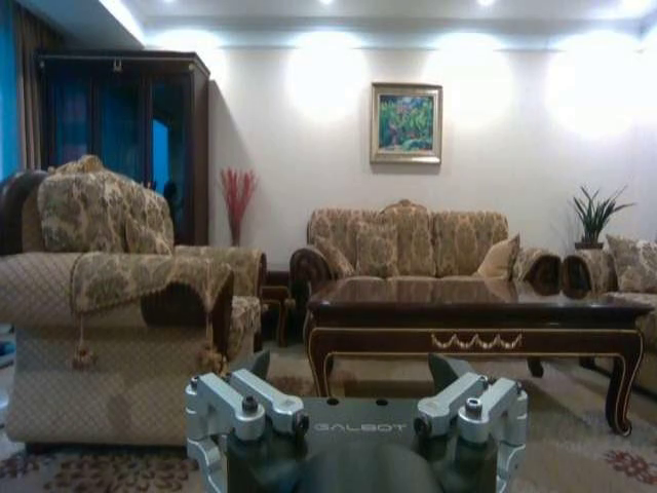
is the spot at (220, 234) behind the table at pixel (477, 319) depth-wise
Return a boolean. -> True
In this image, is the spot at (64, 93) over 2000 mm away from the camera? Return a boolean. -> True
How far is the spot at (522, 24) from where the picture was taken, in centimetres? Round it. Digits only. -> 360
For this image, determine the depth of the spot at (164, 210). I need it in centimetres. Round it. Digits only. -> 218
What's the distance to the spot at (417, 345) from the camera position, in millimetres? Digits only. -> 1617
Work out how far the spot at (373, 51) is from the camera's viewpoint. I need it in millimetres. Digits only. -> 3625
